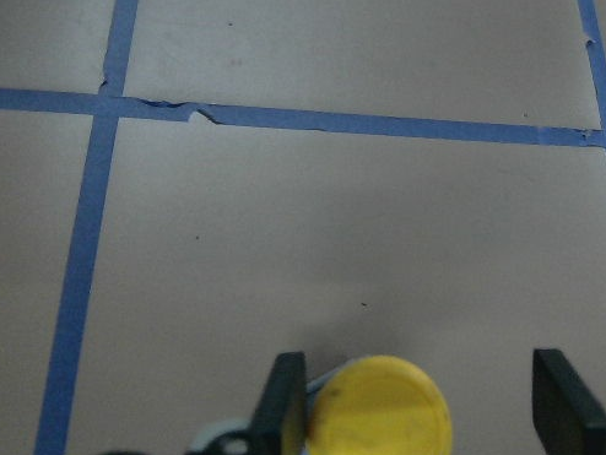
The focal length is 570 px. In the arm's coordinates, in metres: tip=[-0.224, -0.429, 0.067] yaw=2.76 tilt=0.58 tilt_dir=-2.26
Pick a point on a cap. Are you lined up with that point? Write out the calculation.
Cap: at (378, 418)
Where the gripper would land: (417, 380)
Error right in the image ≈ -0.011 m
Error up in the image ≈ -0.009 m
Image right, in the arm's axes = (cos(yaw), sin(yaw)) = (cos(2.76), sin(2.76)) = (-0.928, 0.372)
Image up, in the arm's axes = (-sin(yaw), cos(yaw)) = (-0.372, -0.928)
Move = error right × image right + error up × image up = -0.011 × (-0.928, 0.372) + (-0.009) × (-0.372, -0.928) = (0.014, 0.004) m
Goal = tip + move = (-0.224, -0.429) + (0.014, 0.004) = (-0.210, -0.425) m
Distance to move = √(0.014² + 0.004²) = 0.015 m
Lined up (within 0.02 m)? 0.015 < 0.02, so yes
